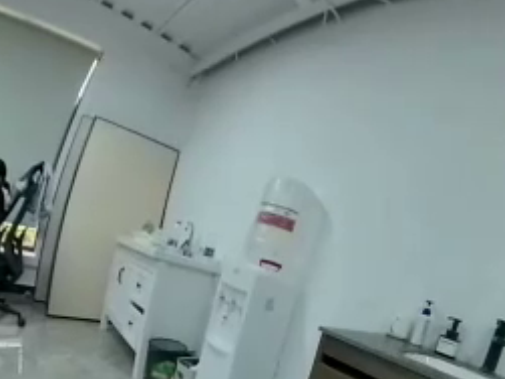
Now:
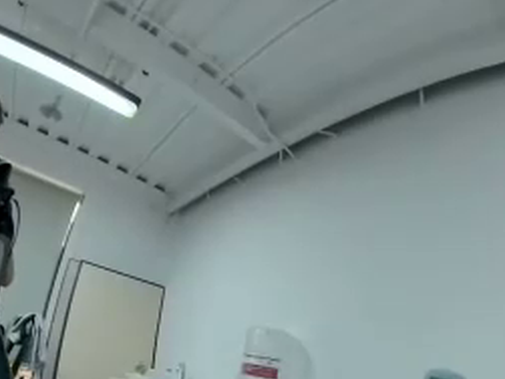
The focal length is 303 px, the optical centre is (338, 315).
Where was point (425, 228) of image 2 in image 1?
[473, 101]
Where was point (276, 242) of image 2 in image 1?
[308, 103]
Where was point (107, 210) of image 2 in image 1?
[126, 69]
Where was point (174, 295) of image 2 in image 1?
[189, 158]
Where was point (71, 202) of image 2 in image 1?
[88, 58]
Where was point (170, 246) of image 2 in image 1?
[189, 109]
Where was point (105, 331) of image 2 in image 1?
[114, 190]
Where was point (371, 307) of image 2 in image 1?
[402, 170]
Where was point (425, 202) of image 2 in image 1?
[478, 76]
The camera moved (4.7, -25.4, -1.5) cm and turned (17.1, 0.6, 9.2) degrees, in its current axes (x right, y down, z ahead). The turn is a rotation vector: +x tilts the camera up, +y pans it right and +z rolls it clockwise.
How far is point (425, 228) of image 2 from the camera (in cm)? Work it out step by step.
Same point in image 1: (473, 101)
Lens distortion: too large to triangulate
Depth ~ 142.0 cm
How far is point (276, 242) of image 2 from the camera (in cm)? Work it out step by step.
Same point in image 1: (308, 103)
Lens distortion: too large to triangulate
Depth ~ 210.2 cm
